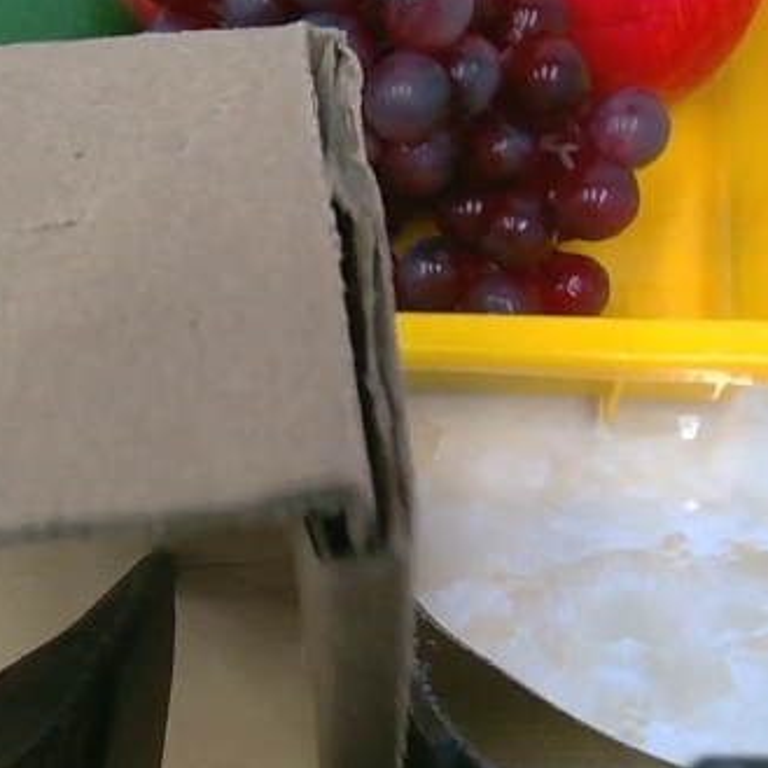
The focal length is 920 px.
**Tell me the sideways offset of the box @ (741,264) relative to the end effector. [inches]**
5.3 inches to the right.

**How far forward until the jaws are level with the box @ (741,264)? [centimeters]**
12.6 centimeters along the approach axis.

